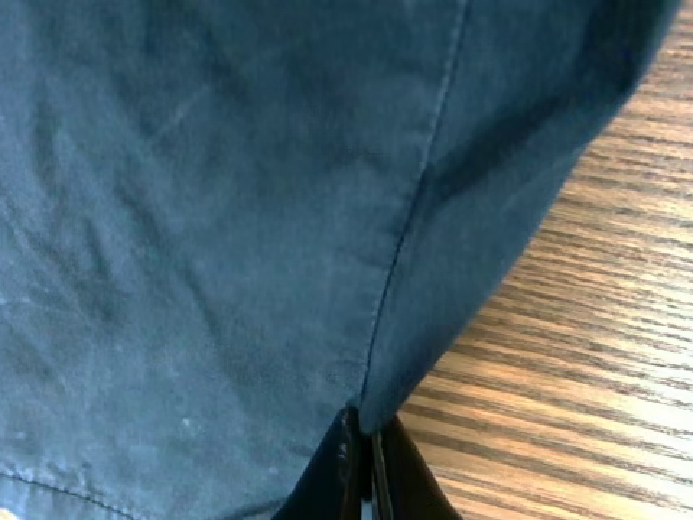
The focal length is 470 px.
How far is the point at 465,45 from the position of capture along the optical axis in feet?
0.229

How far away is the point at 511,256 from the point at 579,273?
0.011m

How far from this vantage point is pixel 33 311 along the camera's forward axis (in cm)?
12.7

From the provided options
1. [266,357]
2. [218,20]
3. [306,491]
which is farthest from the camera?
[266,357]

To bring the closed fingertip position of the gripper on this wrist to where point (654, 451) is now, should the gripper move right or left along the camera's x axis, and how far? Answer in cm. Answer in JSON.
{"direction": "right", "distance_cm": 4.8}

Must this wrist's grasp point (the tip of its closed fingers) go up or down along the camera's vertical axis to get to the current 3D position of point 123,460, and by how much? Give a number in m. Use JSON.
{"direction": "down", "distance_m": 0.021}

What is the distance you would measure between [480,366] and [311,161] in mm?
48

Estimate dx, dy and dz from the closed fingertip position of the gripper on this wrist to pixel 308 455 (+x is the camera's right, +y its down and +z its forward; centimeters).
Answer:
(-1.5, 1.0, 1.3)

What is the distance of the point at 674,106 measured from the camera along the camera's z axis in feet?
0.201

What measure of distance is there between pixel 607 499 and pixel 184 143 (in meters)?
0.105

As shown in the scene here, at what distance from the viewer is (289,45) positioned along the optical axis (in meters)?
0.079

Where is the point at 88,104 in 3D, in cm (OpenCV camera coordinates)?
(-5.2, -3.2, 9.8)

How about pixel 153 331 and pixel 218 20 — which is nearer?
pixel 218 20

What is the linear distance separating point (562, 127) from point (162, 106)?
73 millimetres

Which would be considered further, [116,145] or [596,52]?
[116,145]

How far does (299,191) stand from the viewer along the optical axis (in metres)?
0.088

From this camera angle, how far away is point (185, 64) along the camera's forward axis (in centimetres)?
8.8

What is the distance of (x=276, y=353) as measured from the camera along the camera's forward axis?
10.2cm

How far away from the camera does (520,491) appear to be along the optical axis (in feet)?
0.295

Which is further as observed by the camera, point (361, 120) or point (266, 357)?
point (266, 357)

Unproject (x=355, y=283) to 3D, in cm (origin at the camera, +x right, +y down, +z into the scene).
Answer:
(0.2, 0.5, 9.1)

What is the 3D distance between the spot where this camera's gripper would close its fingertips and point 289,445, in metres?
0.025

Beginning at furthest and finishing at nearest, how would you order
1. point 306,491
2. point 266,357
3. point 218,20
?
1. point 266,357
2. point 218,20
3. point 306,491

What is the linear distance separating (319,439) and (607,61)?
0.297ft

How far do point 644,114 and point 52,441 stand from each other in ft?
0.553

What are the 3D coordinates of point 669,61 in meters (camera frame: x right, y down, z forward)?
(0.044, -0.027, 0.060)

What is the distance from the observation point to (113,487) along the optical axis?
0.141 meters
